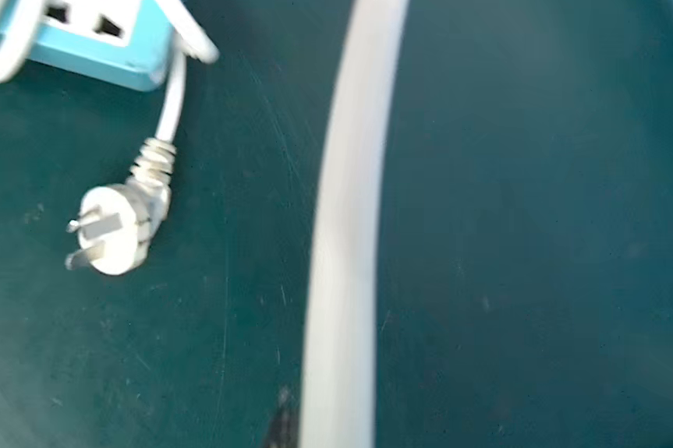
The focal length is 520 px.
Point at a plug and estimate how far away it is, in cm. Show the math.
Location: (120, 217)
Edges: (88, 191), (159, 225)
Size in the image = sqrt((159 - 88)^2 + (225 - 191)^2) = 79 px
True size ≈ 3.3 cm
Depth = focal length * true size / size in the image = 520 * 3.3 / 79 = 21.7 cm
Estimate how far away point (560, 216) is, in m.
0.348
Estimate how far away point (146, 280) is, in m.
0.245
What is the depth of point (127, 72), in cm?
20.6
